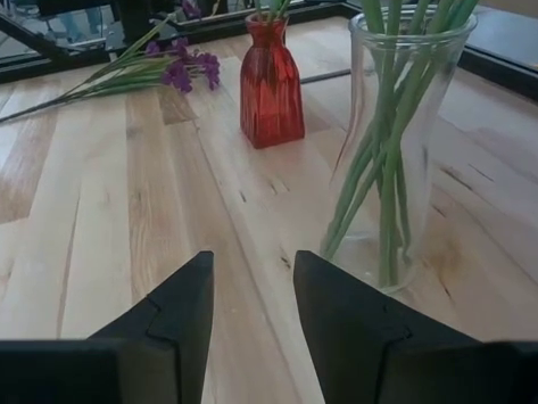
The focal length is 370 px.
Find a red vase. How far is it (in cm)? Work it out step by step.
Position in the image: (272, 118)
Endpoints: (263, 22), (274, 144)
Apparent size = √((274 − 263)² + (144 − 22)²) = 122 px
Physical size ≈ 10.7 cm
Distance from the camera = focal length × physical size ÷ apparent size = 370 × 10.7 ÷ 122 = 32.5 cm
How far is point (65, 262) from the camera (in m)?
0.27
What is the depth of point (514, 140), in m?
0.32
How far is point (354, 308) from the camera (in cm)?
7.0
